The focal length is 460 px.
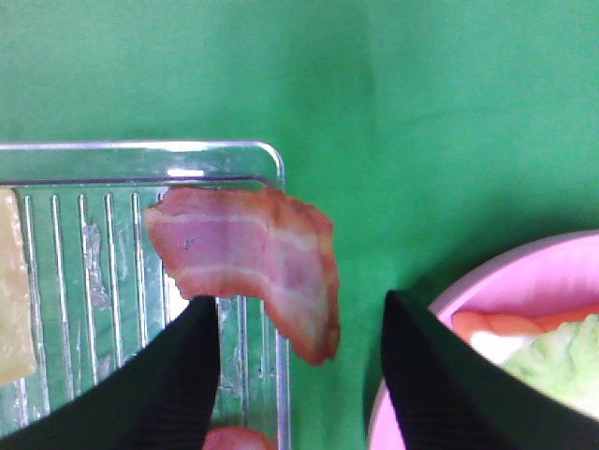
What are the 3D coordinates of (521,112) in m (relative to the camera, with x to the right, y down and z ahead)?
(0.101, -0.042, 0.210)

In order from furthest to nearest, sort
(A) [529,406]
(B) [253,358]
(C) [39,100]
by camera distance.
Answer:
(B) [253,358], (C) [39,100], (A) [529,406]

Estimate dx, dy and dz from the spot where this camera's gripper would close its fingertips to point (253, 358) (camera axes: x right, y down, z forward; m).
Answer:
(-0.020, 0.039, 0.092)

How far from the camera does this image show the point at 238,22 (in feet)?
0.637

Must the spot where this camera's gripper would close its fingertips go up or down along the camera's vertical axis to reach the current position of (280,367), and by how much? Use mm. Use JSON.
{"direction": "down", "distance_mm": 43}

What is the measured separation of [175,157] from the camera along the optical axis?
0.198m

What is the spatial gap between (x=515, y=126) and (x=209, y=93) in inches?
5.40

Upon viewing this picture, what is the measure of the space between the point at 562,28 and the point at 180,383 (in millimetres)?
215

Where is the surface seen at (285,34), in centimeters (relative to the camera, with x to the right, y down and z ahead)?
(-0.5, -7.2, 19.6)

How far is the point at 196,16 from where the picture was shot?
193 millimetres

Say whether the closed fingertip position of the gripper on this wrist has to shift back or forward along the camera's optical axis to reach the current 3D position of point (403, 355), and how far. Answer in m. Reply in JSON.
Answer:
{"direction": "back", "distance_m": 0.020}

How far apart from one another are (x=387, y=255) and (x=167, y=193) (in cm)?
10.2

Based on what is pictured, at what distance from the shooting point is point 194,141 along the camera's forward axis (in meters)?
0.198

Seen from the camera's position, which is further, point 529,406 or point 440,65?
point 440,65

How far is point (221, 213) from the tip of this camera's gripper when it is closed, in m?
0.087

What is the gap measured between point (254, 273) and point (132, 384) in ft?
0.377

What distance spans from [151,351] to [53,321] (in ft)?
0.461

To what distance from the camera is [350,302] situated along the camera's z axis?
21.4cm

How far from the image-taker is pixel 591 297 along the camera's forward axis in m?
0.218

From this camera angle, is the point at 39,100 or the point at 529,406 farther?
the point at 39,100

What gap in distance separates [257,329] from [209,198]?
6.4 cm

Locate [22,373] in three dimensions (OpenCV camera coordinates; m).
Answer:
(-0.119, 0.073, 0.201)

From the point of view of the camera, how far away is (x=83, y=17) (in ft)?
0.620

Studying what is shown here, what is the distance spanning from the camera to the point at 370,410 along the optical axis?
223 millimetres

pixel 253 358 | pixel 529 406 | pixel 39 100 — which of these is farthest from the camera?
pixel 253 358

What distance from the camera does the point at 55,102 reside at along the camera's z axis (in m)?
0.192
